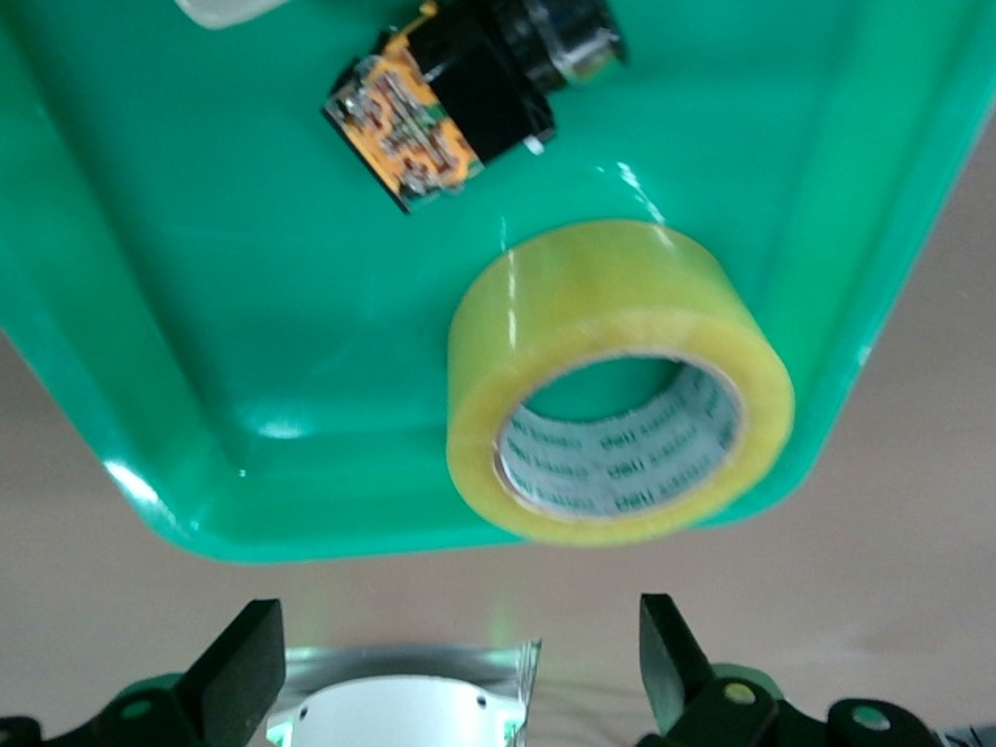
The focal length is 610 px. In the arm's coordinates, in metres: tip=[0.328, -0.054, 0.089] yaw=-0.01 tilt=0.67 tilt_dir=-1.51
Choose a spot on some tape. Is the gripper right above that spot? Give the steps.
Tape: pixel (603, 291)
Where the gripper would land: (462, 474)
Gap right in the picture ≈ 0.042 m
Gap up in the picture ≈ 0.060 m
Picture right, in the arm's axes = (cos(yaw), sin(yaw)) = (cos(-0.01), sin(-0.01)) = (1.000, -0.010)
Picture up, in the arm's axes = (-sin(yaw), cos(yaw)) = (0.010, 1.000)
Move = gap right × picture right + gap up × picture up = 0.042 × (1.000, -0.010) + 0.060 × (0.010, 1.000) = (0.043, 0.060) m
New position = tip + move = (0.328, -0.054) + (0.043, 0.060) = (0.371, 0.006) m
Distance to move = √(0.043² + 0.060²) = 0.074 m
Lined up (within 0.02 m)? 0.074 ≥ 0.02, so no
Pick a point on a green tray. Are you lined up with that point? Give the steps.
Green tray: pixel (223, 299)
Where the gripper would land: (462, 474)
Gap right in the picture ≈ -0.076 m
Gap up in the picture ≈ 0.040 m
Picture right, in the arm's axes = (cos(yaw), sin(yaw)) = (cos(-0.01), sin(-0.01)) = (1.000, -0.010)
Picture up, in the arm's axes = (-sin(yaw), cos(yaw)) = (0.010, 1.000)
Move = gap right × picture right + gap up × picture up = -0.076 × (1.000, -0.010) + 0.040 × (0.010, 1.000) = (-0.076, 0.041) m
New position = tip + move = (0.328, -0.054) + (-0.076, 0.041) = (0.252, -0.013) m
Distance to move = √((-0.076)² + 0.041²) = 0.086 m
Lined up (within 0.02 m)? 0.086 ≥ 0.02, so no
